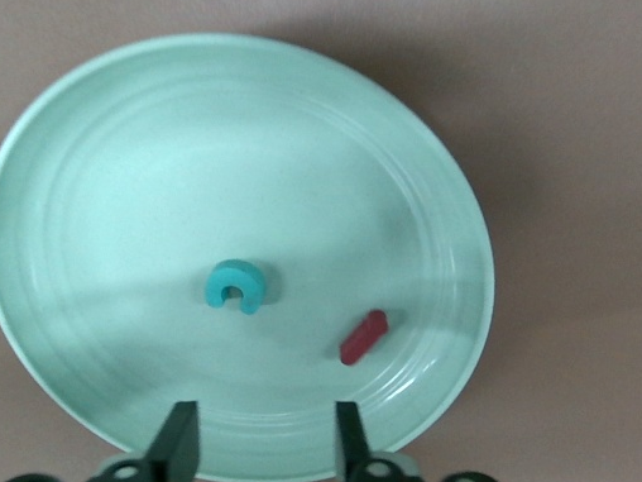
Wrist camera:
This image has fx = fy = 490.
[INFO] end effector advance needed to reach the green plate at x=181, y=154: 1.1 inches
[INFO] hand lateral shift for the green plate at x=181, y=154: Left 1.3 inches
